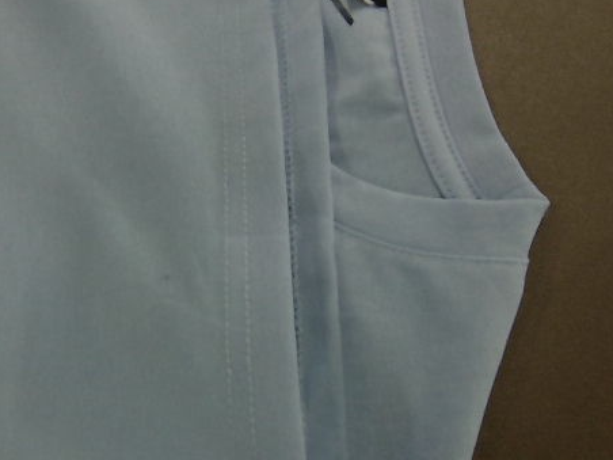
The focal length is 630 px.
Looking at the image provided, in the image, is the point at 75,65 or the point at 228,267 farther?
the point at 75,65

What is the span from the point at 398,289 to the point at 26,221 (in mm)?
128

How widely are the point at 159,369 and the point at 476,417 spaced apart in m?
0.09

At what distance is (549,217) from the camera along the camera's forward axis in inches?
7.64

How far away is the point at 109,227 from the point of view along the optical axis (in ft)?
0.68

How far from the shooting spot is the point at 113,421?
0.618ft

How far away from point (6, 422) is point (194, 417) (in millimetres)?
62

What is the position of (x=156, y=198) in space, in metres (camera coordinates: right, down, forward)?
(-0.050, -0.010, 0.207)

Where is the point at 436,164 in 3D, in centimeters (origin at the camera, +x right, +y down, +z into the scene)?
(4.1, -2.1, 20.2)

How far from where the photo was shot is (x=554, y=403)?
17.9cm

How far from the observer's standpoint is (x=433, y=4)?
0.22 m

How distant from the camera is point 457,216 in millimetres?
195

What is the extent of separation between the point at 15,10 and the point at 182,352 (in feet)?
0.49

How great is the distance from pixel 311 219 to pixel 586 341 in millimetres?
86

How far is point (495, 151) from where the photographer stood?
0.20 meters

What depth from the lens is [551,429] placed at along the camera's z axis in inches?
6.98

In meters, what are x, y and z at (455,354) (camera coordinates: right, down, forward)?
(0.043, 0.036, 0.184)

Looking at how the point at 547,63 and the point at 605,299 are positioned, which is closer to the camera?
the point at 605,299

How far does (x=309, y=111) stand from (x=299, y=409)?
0.314 feet

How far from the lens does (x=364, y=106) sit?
0.21 meters
